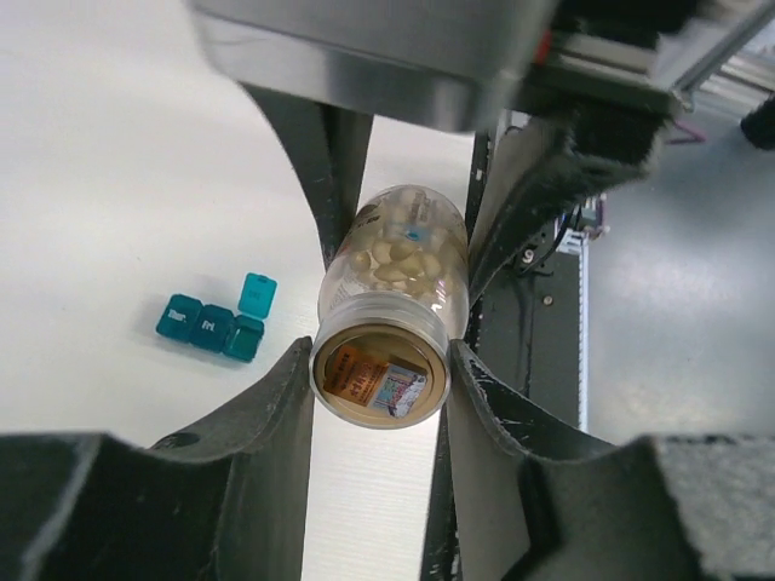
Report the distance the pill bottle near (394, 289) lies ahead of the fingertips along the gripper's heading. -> Looking down the gripper's axis, the fingertips are behind the pill bottle near (394, 289) by 1.0 centimeters.
